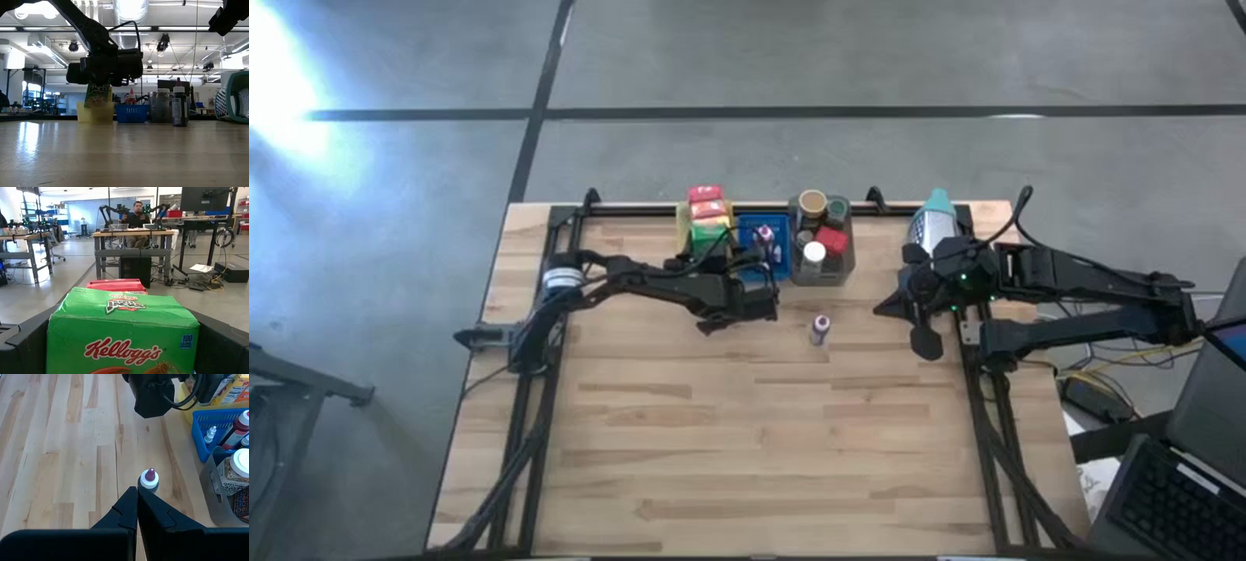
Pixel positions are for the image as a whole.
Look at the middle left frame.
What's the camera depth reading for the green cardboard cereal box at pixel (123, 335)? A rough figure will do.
76 millimeters
